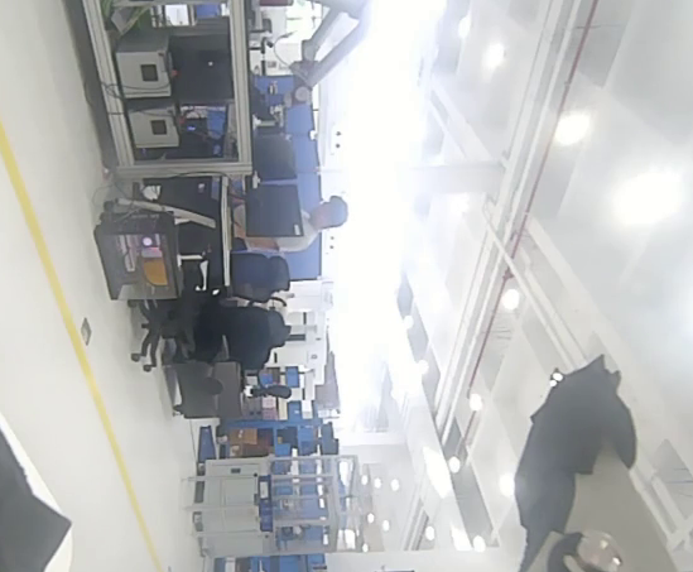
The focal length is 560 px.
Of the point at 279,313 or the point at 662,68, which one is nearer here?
the point at 279,313

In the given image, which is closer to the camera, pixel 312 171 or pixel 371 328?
pixel 312 171

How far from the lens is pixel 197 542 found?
5.431 meters

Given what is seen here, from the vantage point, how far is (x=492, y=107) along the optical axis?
286.80 inches

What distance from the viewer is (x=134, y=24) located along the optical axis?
121.06 inches

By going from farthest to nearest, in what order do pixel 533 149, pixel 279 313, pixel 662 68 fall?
pixel 533 149 > pixel 662 68 > pixel 279 313

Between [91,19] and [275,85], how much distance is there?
1.175m

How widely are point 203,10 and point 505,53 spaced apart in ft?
15.065

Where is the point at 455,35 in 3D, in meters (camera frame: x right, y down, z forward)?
(1.155, -2.791, 7.193)

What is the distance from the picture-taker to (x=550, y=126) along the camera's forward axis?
687.9 centimetres

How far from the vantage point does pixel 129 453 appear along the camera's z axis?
336.0cm

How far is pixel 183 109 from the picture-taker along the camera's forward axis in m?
3.387

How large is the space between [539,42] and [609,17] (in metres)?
0.657

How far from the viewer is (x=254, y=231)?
3.463m

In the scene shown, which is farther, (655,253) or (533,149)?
(533,149)

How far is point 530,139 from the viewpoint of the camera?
6.976m

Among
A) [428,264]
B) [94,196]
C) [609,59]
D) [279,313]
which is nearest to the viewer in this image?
[94,196]

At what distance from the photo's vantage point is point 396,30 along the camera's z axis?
6.815m

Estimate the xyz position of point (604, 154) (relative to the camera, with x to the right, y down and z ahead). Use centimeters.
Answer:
(253.4, -124.4, 636.3)

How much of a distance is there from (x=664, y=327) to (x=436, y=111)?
3.455 meters

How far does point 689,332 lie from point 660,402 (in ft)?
2.625

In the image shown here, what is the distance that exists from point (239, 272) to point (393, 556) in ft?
15.650

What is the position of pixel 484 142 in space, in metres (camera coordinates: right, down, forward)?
(1.581, -1.655, 7.438)
